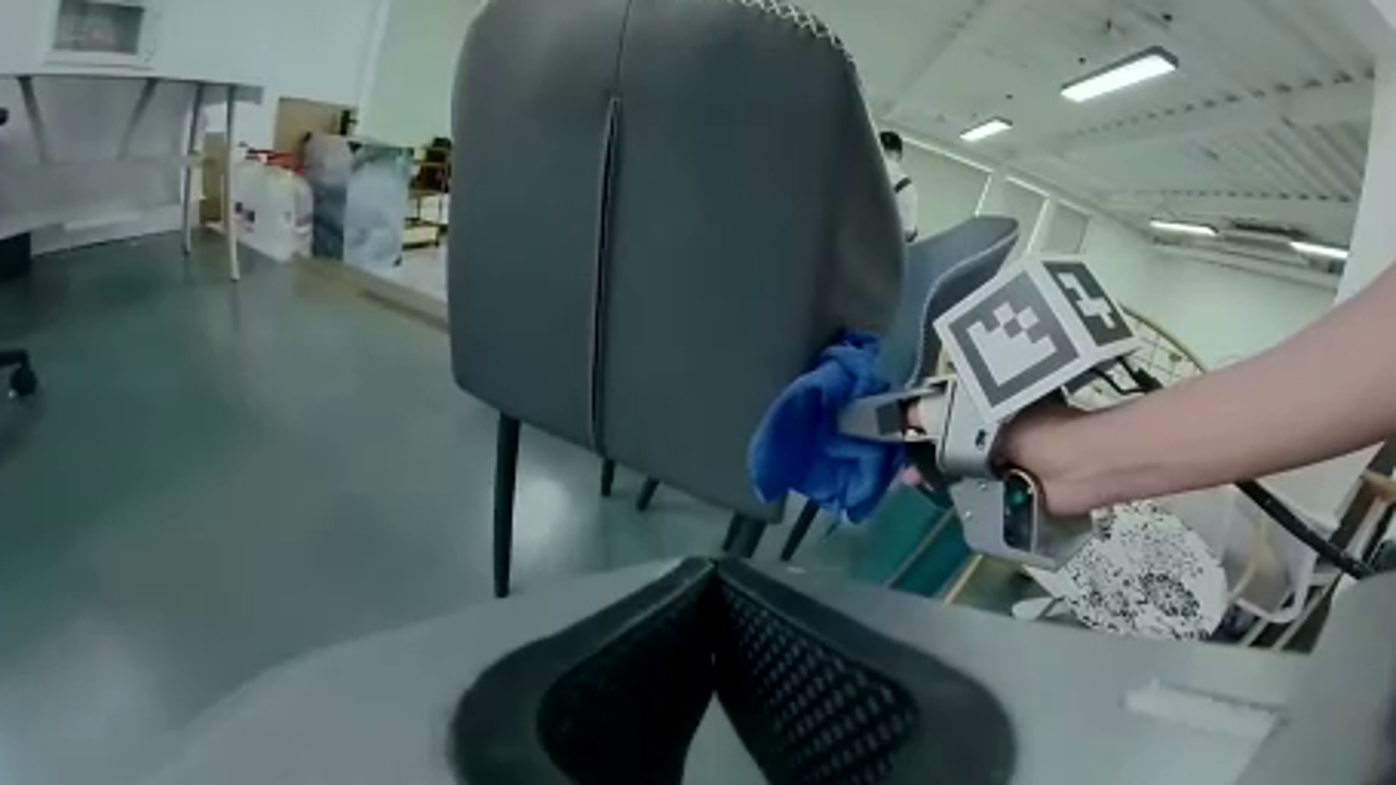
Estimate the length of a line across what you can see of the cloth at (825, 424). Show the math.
True size: about 10.4 cm
Edges: (789, 388), (889, 488)
Size in the image = sqrt((889 - 789)^2 + (488 - 388)^2) = 141 px
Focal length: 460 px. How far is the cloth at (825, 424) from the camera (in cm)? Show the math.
Depth = focal length * true size / size in the image = 460 * 10.4 / 141 = 33.9 cm
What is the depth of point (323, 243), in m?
2.344
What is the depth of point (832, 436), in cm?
33.5
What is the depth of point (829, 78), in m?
0.243
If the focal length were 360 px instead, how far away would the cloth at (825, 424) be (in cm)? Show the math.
Depth = focal length * true size / size in the image = 360 * 10.4 / 141 = 26.6 cm
